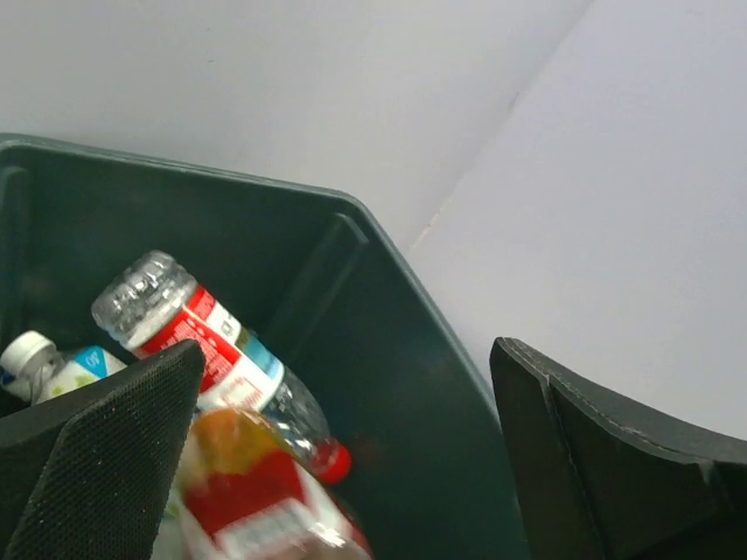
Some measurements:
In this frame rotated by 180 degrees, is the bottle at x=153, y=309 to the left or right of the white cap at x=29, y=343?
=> Left
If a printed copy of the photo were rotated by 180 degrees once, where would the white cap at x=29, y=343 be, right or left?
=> Right
